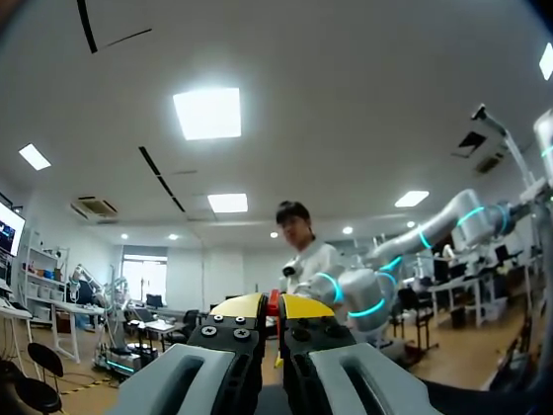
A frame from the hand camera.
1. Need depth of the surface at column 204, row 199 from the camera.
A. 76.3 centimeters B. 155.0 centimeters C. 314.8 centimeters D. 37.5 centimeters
C
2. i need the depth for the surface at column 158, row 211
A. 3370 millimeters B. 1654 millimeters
A
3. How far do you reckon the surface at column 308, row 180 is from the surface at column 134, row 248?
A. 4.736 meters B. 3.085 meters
A
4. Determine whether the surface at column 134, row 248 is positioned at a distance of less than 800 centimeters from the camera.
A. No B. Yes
B
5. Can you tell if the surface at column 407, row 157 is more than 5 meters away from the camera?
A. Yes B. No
B
